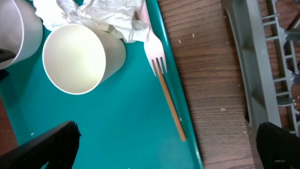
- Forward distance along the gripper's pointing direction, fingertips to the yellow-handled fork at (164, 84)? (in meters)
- 0.163 meters
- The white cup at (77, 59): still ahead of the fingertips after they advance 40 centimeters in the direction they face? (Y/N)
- N
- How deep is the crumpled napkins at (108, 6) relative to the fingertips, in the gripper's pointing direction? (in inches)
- 7.2 inches
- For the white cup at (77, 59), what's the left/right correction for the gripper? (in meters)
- left by 0.119 meters
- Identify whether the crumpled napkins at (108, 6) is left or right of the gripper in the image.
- left
